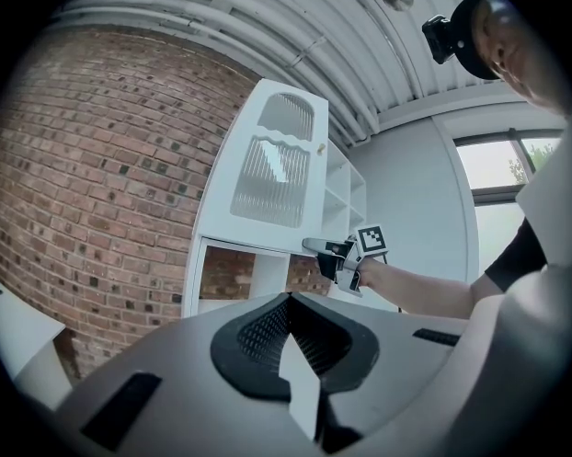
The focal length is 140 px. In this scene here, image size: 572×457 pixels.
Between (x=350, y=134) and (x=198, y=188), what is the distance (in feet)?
5.215

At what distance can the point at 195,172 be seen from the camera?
0.532 metres

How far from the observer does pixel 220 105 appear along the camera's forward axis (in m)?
0.584

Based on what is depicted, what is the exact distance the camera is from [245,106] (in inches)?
13.96

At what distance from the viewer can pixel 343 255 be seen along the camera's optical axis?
0.293m

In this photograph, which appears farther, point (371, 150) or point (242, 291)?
point (371, 150)

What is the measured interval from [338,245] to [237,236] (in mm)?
239

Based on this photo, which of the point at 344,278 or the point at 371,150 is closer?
the point at 344,278

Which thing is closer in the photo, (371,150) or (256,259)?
(256,259)

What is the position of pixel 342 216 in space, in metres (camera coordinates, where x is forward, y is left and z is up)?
(0.780, -0.332, 0.070)

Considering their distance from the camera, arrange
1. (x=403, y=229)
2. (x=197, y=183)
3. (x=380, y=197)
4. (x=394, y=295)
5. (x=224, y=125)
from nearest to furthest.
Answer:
(x=394, y=295), (x=197, y=183), (x=224, y=125), (x=403, y=229), (x=380, y=197)

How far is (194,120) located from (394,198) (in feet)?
5.292

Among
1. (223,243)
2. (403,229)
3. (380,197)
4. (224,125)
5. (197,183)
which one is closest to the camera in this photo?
(223,243)

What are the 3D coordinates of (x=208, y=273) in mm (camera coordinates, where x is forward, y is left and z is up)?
(553, 345, -201)

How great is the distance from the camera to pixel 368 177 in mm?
1327

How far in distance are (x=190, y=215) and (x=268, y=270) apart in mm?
401

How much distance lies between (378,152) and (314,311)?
1828 mm

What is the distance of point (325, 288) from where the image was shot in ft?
3.567

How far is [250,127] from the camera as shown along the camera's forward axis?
1.182 feet

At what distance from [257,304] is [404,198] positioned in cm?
149.9

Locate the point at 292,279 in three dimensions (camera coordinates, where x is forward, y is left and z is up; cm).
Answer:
(86.8, -4.5, -33.5)

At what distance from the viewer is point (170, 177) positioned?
465 mm

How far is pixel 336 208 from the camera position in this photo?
0.820 m
